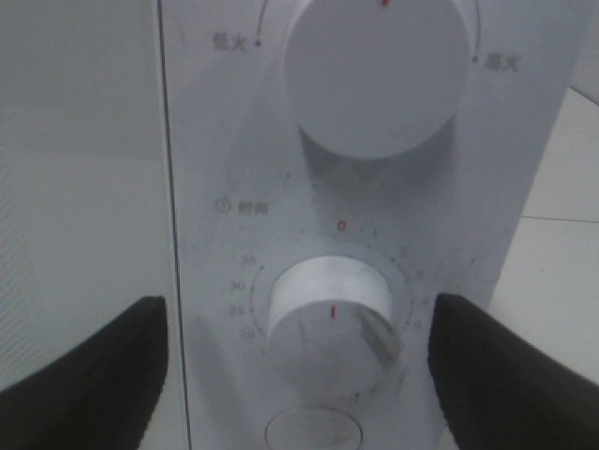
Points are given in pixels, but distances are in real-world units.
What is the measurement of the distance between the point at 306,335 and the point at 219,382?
53 millimetres

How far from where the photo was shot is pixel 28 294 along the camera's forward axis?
0.147 meters

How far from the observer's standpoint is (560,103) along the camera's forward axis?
0.110 m

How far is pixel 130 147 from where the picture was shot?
0.395 ft

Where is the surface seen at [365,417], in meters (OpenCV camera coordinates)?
(0.024, 0.075, 0.168)

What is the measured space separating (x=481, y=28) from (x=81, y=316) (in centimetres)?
14.0

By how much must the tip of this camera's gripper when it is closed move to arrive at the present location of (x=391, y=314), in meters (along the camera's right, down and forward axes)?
(0.025, -0.002, 0.010)

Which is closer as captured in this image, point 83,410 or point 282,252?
point 83,410

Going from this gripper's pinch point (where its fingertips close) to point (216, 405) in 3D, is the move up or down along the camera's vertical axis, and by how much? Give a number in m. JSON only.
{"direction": "down", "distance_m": 0.039}

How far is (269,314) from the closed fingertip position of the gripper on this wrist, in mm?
17

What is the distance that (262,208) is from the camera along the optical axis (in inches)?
4.99

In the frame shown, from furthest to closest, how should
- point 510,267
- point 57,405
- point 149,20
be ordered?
point 510,267, point 149,20, point 57,405

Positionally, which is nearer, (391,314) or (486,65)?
(486,65)

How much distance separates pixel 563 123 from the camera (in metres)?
0.675

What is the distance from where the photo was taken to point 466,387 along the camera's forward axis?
0.330 ft

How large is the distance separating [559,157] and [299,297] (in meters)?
0.544

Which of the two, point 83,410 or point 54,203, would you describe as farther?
point 54,203

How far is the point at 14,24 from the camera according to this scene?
107 mm

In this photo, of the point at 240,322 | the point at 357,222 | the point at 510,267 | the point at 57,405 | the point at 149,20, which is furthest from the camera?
the point at 510,267

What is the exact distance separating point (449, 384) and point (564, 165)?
20.43 inches

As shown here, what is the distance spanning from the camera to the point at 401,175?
0.394 feet

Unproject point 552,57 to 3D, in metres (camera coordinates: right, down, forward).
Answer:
(0.056, -0.033, 0.105)

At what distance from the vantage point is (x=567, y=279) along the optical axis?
0.354m

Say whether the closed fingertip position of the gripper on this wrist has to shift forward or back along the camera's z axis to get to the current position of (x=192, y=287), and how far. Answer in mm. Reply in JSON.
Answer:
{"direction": "forward", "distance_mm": 21}

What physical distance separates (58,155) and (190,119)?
1.47 inches

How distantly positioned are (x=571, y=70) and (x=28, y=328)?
6.77 inches

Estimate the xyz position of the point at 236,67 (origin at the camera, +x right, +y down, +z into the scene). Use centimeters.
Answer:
(-1.5, -3.2, 10.9)
